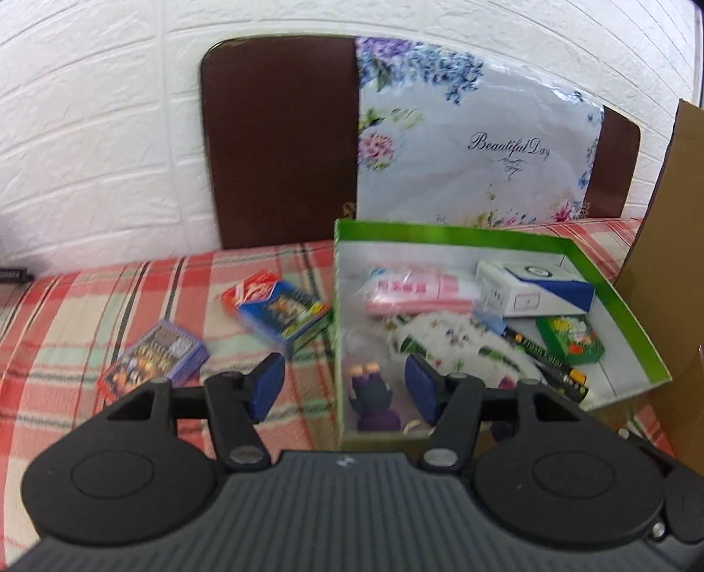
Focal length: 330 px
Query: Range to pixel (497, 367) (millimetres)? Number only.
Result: 195
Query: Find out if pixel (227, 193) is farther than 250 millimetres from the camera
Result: Yes.
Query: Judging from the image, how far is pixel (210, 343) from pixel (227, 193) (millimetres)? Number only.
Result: 181
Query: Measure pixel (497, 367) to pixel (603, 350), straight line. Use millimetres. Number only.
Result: 165
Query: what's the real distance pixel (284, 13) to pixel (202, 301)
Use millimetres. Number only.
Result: 321
